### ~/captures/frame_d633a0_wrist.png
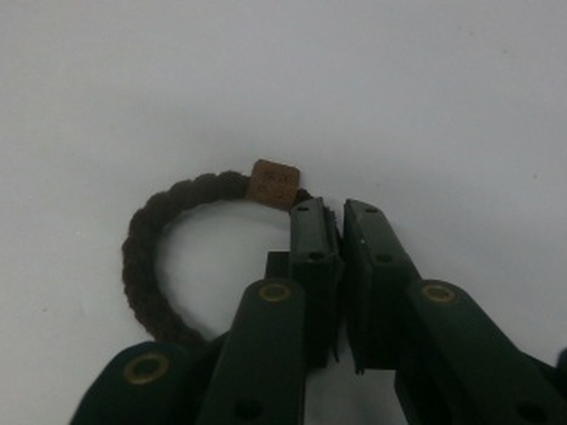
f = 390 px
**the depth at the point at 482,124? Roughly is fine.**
5 inches.

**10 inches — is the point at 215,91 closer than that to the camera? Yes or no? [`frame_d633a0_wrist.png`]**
Yes.

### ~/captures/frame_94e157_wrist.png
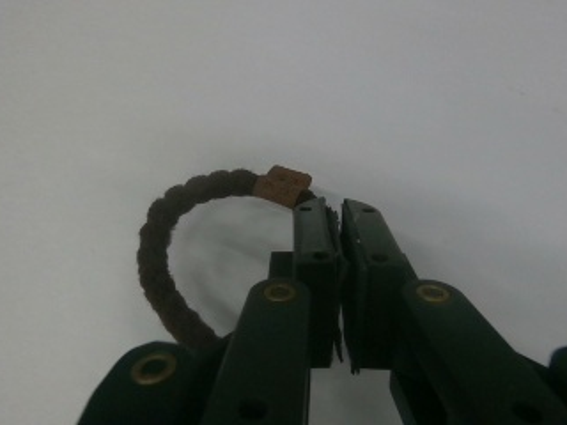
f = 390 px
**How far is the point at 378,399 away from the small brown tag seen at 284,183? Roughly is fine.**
3 inches.

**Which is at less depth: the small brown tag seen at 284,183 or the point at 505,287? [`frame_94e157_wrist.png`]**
The small brown tag seen at 284,183.

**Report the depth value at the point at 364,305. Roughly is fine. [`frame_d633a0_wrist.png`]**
3 inches.

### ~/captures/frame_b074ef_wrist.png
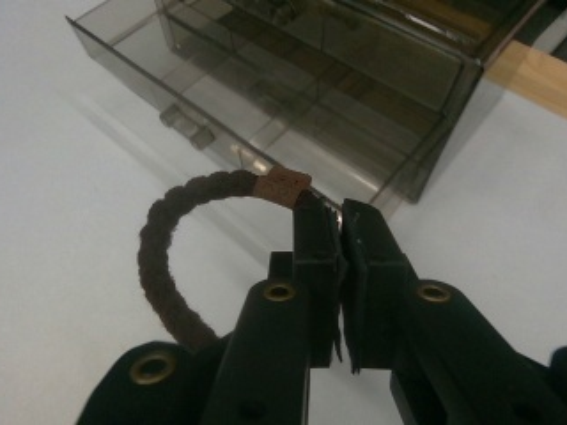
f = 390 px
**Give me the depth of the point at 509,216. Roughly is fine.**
9 inches.

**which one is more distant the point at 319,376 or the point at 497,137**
The point at 497,137.

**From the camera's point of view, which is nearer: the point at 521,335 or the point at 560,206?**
The point at 521,335.

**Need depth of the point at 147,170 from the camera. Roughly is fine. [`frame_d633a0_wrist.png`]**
5 inches.

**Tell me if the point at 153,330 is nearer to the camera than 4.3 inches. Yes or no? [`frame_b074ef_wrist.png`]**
No.

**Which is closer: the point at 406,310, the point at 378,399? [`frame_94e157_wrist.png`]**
The point at 406,310.

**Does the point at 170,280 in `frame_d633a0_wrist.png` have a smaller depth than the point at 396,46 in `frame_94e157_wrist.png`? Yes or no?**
Yes.

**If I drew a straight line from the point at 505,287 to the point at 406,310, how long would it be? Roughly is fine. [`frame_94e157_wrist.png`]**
3 inches.

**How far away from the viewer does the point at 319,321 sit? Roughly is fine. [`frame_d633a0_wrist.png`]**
3 inches.

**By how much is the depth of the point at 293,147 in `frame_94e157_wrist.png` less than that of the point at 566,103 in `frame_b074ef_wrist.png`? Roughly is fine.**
6 inches.

